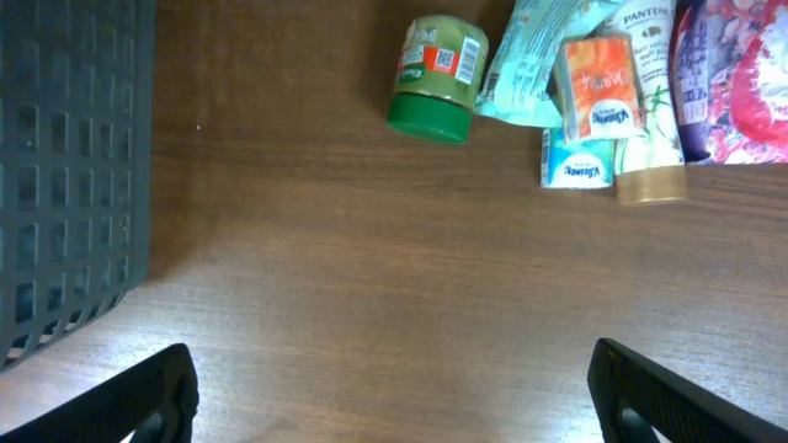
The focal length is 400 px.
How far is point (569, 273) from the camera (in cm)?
36.5
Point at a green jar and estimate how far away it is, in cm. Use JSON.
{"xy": [438, 74], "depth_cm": 29.5}
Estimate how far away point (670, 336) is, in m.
0.363
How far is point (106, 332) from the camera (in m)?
0.399
